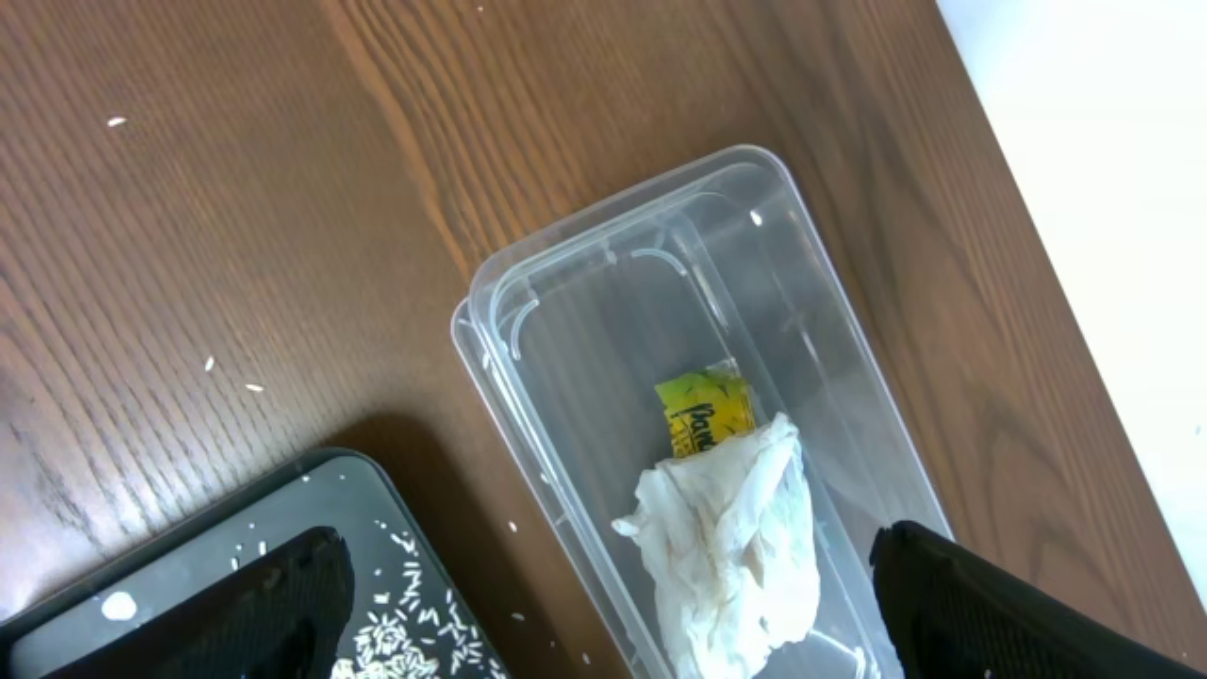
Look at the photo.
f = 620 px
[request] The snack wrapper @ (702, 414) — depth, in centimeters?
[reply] 31.3
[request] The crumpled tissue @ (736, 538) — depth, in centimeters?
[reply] 30.0
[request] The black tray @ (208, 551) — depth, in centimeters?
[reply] 26.9
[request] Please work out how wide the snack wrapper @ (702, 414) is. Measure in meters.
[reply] 0.045
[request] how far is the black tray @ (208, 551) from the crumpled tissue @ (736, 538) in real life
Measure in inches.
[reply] 9.5
